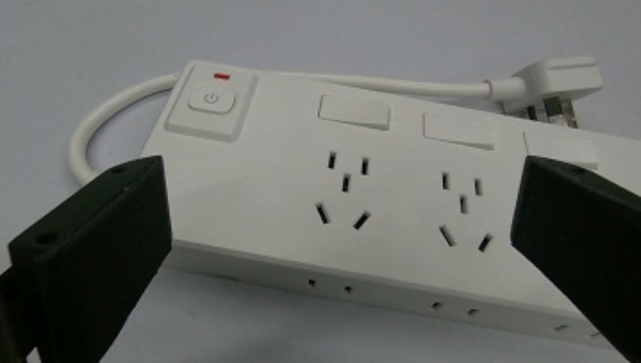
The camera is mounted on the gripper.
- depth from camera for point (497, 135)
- 16.8 cm
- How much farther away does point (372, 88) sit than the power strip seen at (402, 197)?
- 4.4 cm
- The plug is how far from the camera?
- 18.0 cm
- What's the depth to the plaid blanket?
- plaid blanket not found
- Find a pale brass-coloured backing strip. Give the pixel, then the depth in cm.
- not in this picture
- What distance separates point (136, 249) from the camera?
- 8.0 cm
